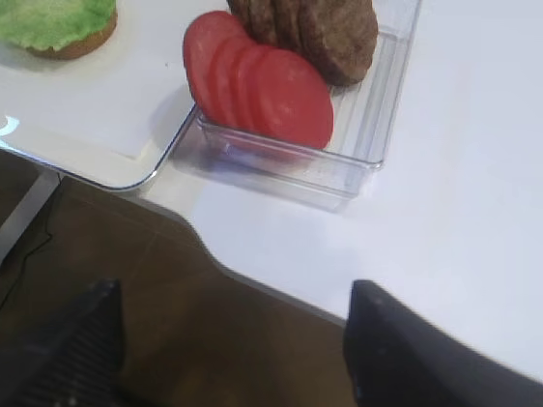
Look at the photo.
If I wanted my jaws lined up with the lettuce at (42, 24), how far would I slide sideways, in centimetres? 16.6 cm to the left to line up with the lettuce at (42, 24).
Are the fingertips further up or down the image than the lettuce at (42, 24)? The fingertips are further down in the image.
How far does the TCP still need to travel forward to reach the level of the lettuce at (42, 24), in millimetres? That'd be 341 mm.
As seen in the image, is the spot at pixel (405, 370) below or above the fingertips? In the image, the spot at pixel (405, 370) is below the fingertips.
